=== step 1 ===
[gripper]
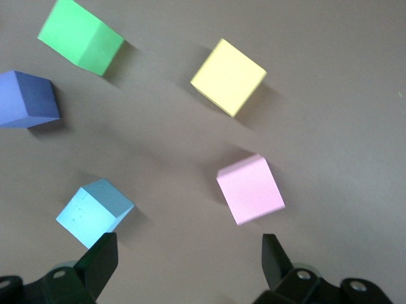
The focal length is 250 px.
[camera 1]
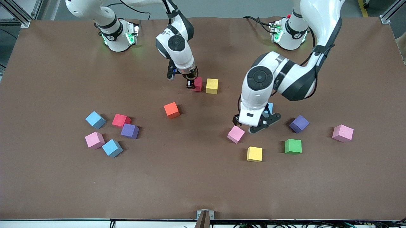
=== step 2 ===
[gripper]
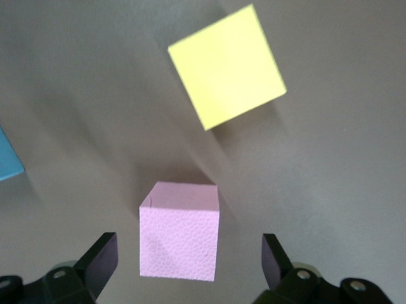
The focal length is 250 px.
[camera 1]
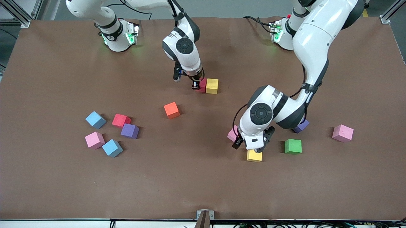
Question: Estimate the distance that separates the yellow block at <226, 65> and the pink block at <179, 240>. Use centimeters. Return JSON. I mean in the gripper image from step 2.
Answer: {"estimate_cm": 13.1}

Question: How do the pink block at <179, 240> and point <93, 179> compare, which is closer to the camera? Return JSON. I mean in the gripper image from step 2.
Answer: {"estimate": "pink block at <179, 240>"}

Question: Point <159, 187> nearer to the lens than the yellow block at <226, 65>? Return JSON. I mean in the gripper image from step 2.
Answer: {"estimate": false}

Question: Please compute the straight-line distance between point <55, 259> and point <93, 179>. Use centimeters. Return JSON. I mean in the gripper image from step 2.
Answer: {"estimate_cm": 10.5}

